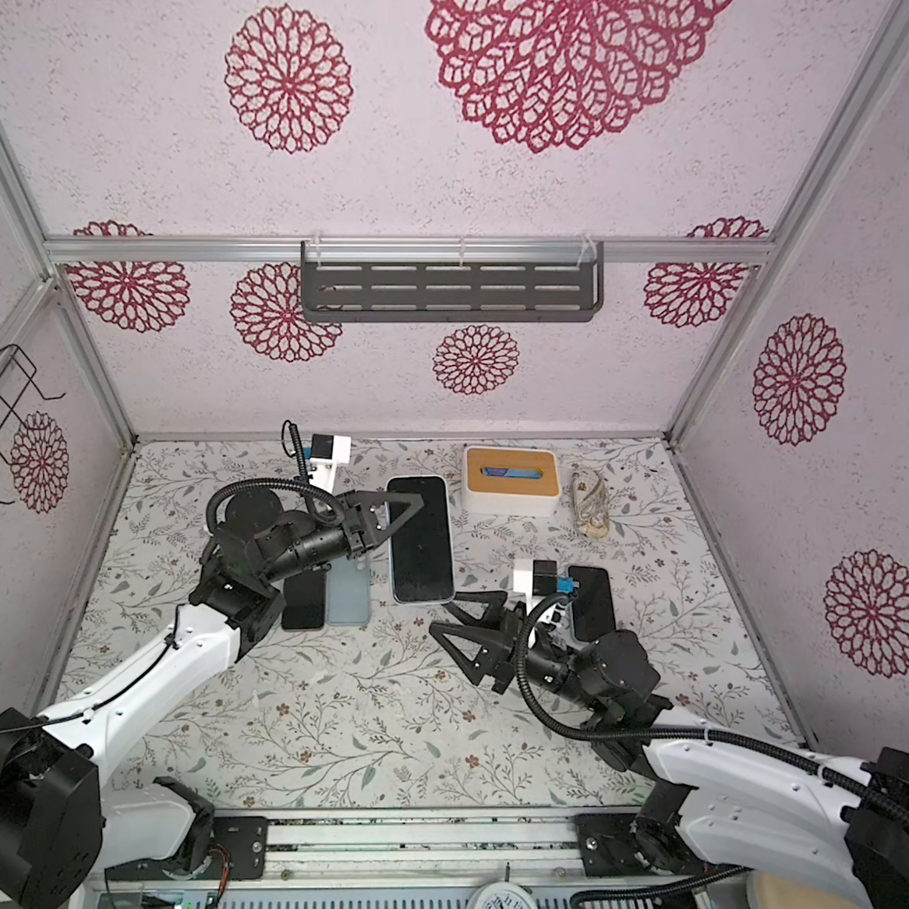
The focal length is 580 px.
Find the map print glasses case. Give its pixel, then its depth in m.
(588, 493), 1.104 m
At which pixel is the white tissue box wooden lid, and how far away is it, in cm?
(501, 481), 112.4 cm
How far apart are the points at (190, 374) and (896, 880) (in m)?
1.164
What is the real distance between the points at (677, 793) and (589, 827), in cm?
15.5
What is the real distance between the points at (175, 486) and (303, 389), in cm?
32.1
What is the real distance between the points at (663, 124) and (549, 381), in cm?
47.3
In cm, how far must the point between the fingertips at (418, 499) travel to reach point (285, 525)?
17.3
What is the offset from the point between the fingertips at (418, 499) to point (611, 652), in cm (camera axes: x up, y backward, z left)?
-15.2, 9.9, -18.7
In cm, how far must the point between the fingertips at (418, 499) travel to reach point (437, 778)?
41.9
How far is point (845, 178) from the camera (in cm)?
83.8
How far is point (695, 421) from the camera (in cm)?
122.1
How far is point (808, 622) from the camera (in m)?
0.918
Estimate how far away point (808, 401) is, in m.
0.918
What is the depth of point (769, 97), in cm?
80.0
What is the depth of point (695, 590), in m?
1.008
